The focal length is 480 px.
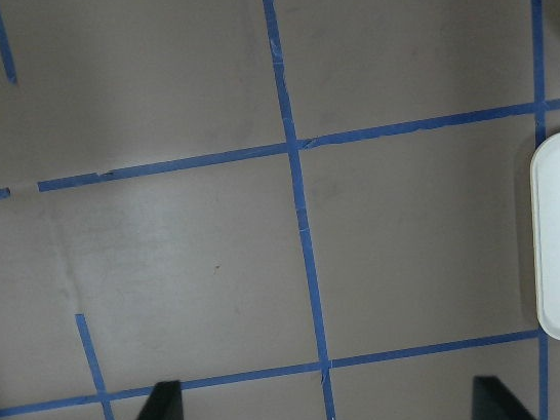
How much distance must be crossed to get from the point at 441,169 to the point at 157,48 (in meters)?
0.291

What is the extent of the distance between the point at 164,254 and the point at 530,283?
0.381m

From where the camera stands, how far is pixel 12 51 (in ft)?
1.434

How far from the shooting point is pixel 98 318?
50.0 cm

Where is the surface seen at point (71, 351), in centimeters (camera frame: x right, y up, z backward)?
(-22.3, -15.1, -50.9)

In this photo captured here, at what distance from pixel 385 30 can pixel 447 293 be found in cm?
27.0

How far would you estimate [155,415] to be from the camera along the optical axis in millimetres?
124

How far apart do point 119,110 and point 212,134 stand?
89mm

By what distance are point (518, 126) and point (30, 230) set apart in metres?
0.488

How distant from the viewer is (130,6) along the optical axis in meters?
0.428

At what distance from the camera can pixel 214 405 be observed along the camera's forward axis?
20.75 inches

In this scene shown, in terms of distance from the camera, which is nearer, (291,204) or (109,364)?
(291,204)

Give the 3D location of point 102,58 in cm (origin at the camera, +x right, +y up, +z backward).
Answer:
(-16.2, 13.8, -43.8)

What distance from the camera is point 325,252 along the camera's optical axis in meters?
0.484

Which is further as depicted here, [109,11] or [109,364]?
[109,364]

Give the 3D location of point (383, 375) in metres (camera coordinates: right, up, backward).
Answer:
(0.114, -0.182, -0.519)

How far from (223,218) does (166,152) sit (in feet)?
0.273

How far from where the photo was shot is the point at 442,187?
1.534 feet

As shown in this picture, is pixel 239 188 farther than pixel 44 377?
No

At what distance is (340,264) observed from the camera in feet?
1.598

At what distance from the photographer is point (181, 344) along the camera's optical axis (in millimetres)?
507
